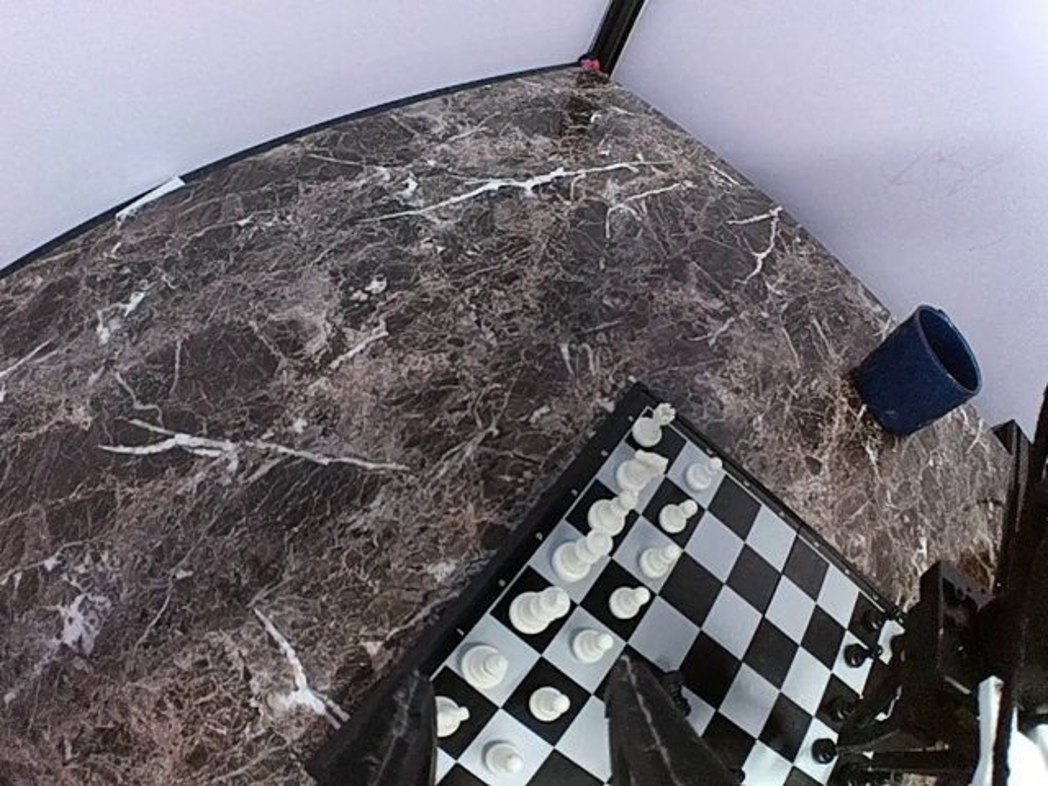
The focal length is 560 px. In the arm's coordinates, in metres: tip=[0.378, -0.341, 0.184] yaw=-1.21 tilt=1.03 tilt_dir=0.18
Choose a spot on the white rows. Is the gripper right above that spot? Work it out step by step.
White rows: at (573, 560)
Going straight down, the gripper lands at: (418, 711)
Error right in the image ≈ 0.069 m
Error up in the image ≈ 0.072 m
Image right, in the arm's axes = (cos(yaw), sin(yaw)) = (cos(-1.21), sin(-1.21)) = (0.353, -0.936)
Image up, in the arm's axes = (-sin(yaw), cos(yaw)) = (0.936, 0.353)
Move = error right × image right + error up × image up = 0.069 × (0.353, -0.936) + 0.072 × (0.936, 0.353) = (0.092, -0.039) m
Goal = tip + move = (0.378, -0.341) + (0.092, -0.039) = (0.470, -0.380) m
Length of the move = √(0.092² + (-0.039)²) = 0.100 m
Lined up (within 0.02 m)? 0.100 ≥ 0.02, so no
